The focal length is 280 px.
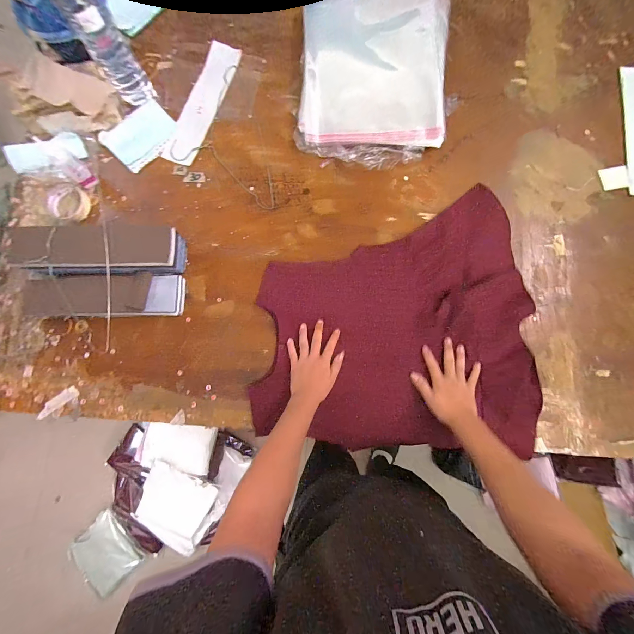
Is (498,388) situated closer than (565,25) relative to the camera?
Yes

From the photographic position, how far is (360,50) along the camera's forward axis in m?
0.651

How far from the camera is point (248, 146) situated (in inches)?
26.09

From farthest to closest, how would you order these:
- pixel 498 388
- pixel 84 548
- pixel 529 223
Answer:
1. pixel 84 548
2. pixel 529 223
3. pixel 498 388

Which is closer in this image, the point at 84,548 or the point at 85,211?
the point at 85,211

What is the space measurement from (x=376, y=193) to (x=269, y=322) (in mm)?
384

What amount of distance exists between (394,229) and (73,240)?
0.728m

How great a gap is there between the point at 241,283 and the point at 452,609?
0.574 meters

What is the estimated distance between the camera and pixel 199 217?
0.651m

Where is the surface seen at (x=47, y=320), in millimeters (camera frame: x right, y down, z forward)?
(-597, 7, 617)

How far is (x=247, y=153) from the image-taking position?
26.03 inches

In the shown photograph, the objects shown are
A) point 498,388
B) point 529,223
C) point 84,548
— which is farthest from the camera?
point 84,548

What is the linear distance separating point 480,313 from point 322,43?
0.707 meters

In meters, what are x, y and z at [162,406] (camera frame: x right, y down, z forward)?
(-0.328, 0.189, 0.591)

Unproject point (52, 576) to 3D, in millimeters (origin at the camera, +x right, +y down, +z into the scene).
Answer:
(-1356, 1331, 1430)

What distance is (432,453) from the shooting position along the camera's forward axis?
3.959ft

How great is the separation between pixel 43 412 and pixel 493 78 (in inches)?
50.31

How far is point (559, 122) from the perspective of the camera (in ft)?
2.067

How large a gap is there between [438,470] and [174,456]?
1.079 m

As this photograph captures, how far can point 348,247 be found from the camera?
63.6 cm

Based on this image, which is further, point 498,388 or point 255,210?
point 255,210

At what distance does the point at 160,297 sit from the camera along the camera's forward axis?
589 millimetres

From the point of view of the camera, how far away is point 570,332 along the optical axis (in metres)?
0.579
